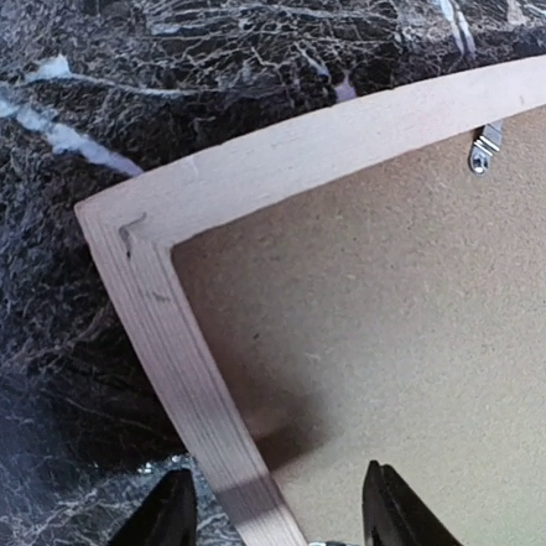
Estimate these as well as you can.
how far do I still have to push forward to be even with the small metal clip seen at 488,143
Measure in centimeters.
approximately 5.6 cm
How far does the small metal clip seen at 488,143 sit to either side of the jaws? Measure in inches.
right 2.5 in
